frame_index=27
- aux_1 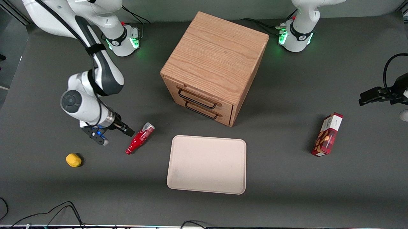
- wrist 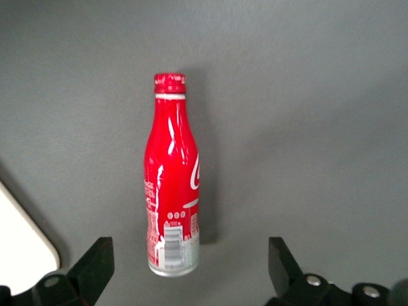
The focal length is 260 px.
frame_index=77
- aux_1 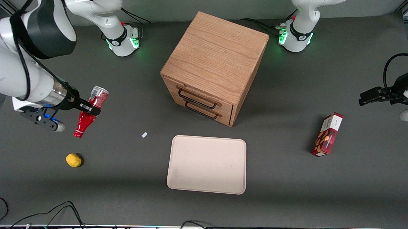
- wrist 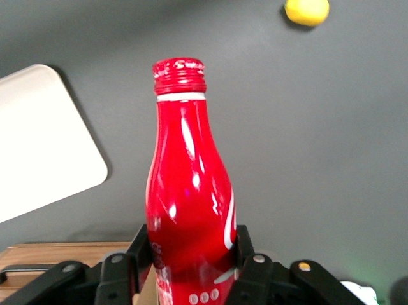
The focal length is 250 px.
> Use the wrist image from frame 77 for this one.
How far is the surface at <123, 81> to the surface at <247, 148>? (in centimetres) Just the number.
29.4
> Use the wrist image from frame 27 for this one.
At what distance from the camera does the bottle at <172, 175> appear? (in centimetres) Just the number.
22.1
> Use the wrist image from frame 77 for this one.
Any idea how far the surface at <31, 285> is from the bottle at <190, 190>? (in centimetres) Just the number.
7.1
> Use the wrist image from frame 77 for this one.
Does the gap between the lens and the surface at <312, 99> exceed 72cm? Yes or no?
no
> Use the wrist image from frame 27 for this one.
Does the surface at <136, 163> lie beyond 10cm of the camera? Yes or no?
yes
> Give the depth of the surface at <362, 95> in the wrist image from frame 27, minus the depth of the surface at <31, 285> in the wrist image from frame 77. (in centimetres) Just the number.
16.3
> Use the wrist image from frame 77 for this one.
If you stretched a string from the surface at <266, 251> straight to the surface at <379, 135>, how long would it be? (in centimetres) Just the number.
37.5
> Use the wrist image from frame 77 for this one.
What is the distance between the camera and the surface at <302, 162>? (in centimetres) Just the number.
55.1
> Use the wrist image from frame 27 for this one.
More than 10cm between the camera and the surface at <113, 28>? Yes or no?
yes
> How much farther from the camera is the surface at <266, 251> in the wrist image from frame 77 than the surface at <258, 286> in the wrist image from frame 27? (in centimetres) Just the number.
30.2
